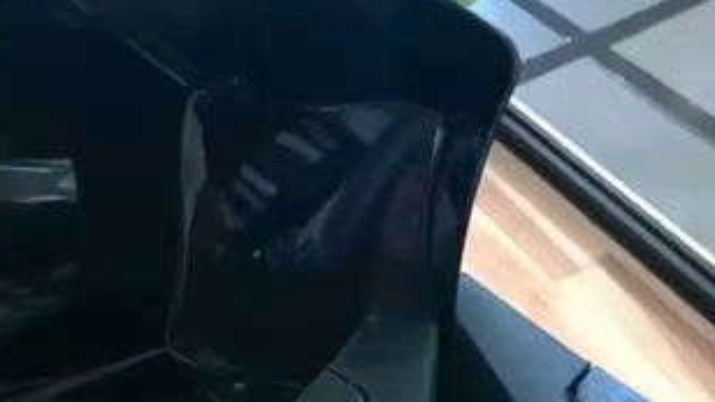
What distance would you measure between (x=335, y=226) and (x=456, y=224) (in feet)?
0.08

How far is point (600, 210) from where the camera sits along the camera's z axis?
479 millimetres

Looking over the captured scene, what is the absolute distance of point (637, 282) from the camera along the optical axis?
451mm

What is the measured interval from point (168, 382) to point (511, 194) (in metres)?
0.39

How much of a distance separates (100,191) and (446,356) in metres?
0.07

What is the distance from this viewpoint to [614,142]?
1.80 meters

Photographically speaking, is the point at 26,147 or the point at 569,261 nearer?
the point at 26,147

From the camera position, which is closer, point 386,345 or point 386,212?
point 386,345

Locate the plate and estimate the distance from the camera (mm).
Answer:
(224,189), 130 mm

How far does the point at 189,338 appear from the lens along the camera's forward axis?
13.9 cm

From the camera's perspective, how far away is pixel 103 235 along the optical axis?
136 millimetres

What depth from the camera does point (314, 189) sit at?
122 millimetres

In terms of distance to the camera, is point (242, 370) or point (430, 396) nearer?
point (430, 396)

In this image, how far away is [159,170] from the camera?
13.4 cm

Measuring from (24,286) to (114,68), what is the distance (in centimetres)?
4.2

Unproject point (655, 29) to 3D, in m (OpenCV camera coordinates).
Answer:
(0.858, -0.493, 2.125)

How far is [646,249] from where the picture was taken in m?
0.46

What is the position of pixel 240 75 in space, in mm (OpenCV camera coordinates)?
(-19, -20, 122)
